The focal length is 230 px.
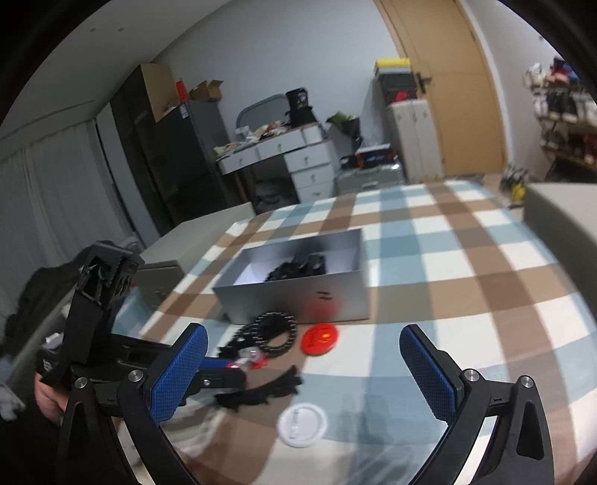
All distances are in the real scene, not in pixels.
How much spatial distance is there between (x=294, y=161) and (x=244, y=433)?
5.858ft

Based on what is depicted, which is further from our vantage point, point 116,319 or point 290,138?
point 290,138

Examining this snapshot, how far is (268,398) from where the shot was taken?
0.185m

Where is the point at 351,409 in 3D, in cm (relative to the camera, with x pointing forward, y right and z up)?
(15.6, 3.8, -12.2)

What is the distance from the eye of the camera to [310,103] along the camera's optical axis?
5.827 ft

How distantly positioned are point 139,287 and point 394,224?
0.860 m

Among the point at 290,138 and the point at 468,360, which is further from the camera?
the point at 290,138

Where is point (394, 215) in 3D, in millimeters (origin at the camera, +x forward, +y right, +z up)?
(436, 181, 86)

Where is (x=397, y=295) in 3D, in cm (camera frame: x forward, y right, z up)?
(25.2, 10.8, -4.3)

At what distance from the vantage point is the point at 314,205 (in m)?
0.643

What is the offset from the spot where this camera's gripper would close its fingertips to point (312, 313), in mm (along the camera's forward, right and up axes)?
(120, 7, -25)

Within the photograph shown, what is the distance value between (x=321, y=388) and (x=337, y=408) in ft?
0.088

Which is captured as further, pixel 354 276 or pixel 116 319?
pixel 116 319

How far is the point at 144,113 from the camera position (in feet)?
5.597

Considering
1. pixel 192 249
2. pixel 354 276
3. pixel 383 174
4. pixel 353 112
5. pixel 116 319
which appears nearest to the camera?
pixel 354 276

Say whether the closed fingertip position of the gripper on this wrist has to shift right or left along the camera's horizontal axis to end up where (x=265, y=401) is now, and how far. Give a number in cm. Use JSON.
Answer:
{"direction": "left", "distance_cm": 3.8}

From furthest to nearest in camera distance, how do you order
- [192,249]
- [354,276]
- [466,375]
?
[192,249] > [354,276] > [466,375]

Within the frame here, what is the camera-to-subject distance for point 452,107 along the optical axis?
1420mm

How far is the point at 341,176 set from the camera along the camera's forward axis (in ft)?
4.715

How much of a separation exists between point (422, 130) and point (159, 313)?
1.727 meters

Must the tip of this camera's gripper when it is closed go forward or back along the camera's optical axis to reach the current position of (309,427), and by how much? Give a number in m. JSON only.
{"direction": "forward", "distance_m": 0.019}

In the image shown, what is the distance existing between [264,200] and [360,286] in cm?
197.7

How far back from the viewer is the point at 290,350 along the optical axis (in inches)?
9.13

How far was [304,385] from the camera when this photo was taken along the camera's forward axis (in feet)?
0.620

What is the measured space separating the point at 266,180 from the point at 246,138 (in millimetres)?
568

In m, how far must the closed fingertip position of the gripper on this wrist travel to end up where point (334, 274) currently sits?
0.093

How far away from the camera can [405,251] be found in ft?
1.052
